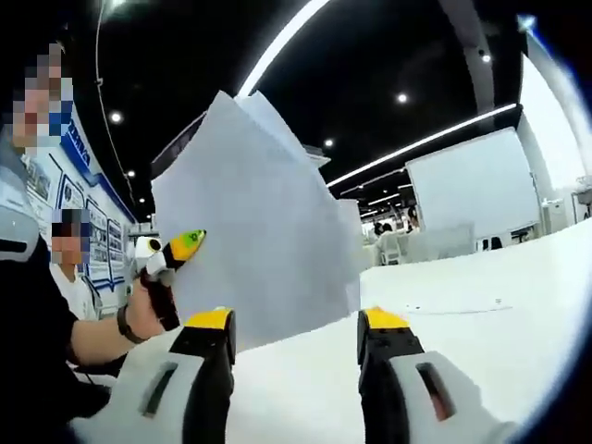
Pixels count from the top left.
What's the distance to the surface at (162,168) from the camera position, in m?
Estimated at 0.89 m.
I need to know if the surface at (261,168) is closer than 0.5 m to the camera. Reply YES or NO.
YES
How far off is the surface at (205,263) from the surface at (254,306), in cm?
Around 7 cm, point to point.
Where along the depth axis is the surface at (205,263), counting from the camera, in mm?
It's 199 mm away.
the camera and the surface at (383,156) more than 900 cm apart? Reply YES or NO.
NO
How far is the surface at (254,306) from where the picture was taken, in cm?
Estimated at 18 cm.
